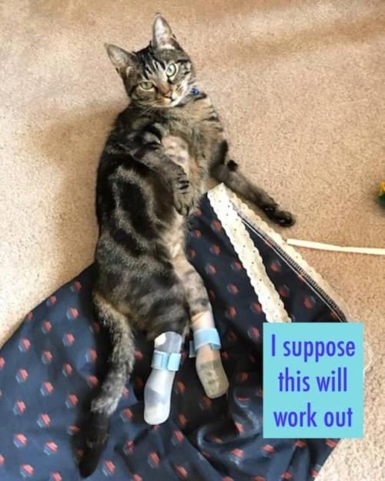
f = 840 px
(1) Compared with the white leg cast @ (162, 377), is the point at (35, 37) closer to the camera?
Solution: no
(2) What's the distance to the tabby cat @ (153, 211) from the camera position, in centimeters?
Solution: The camera is 123.0 cm from the tabby cat @ (153, 211).
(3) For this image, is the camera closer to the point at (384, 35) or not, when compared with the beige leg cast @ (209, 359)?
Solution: no
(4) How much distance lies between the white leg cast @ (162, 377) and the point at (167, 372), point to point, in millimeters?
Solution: They're about 10 mm apart.
